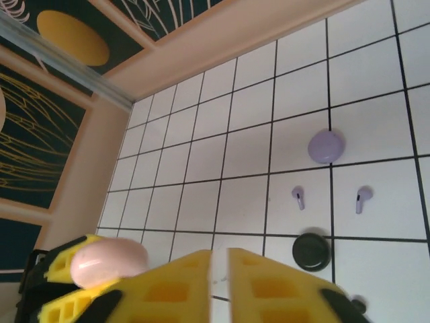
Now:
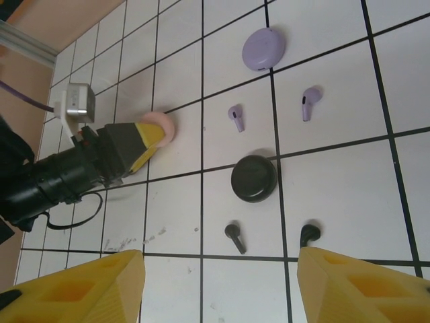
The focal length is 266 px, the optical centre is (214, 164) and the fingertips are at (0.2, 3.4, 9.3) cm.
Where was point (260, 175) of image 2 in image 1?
[317, 251]
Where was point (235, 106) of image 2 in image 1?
[298, 188]
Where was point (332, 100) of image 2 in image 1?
[380, 201]
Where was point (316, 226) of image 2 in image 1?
[362, 302]
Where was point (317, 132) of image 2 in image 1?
[367, 225]
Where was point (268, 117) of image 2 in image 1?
[326, 202]
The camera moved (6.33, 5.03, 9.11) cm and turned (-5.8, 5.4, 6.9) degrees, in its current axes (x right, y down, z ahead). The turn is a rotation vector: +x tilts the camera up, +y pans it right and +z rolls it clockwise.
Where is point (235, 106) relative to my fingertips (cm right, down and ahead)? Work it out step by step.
Same point in image 1: (298, 188)
Lens distortion: small
Without the rotation = (298, 188) rotated by (5.8, -5.4, -6.9) degrees = (272, 152)
Parallax in y = 152 - 106 = 46 px
Pixels from centre = 152 - 164 = -12 px
Depth = (focal length * move down - pixels from centre * move ahead) / parallax = (266 * 5.03 - (-12) * 9.11) / 46 = (1337.98 - (-109.32)) / 46 = 1447.3 / 46 = 31.5 cm
Right of the camera = (x - centre x) * depth / focal length = (235 - 214) * 31.5 / 266 = 2.5 cm
Down from the camera = (y - centre y) * depth / focal length = (106 - 164) * 31.5 / 266 = -6.9 cm
Offset = (right, down, depth) - fingertips = (2.5, -6.9, 31.5) - (0.2, 3.4, 9.3) = (2.3, -10.3, 22.2) cm
Would closing now pinch that exact spot? no
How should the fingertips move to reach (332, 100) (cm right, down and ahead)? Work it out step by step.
Same point in image 1: (380, 201)
Lens distortion: small
Without the rotation = (380, 201) rotated by (5.8, -5.4, -6.9) degrees = (348, 155)
Parallax in y = 155 - 100 = 55 px
Pixels from centre = 155 - 164 = -9 px
Depth = (focal length * move down - pixels from centre * move ahead) / parallax = (266 * 5.03 - (-9) * 9.11) / 55 = (1337.98 - (-81.99)) / 55 = 1419.97 / 55 = 25.8 cm
Right of the camera = (x - centre x) * depth / focal length = (332 - 214) * 25.8 / 266 = 11.4 cm
Down from the camera = (y - centre y) * depth / focal length = (100 - 164) * 25.8 / 266 = -6.2 cm
Offset = (right, down, depth) - fingertips = (11.4, -6.2, 25.8) - (0.2, 3.4, 9.3) = (11.2, -9.6, 16.5) cm
Would closing now pinch that exact spot? no
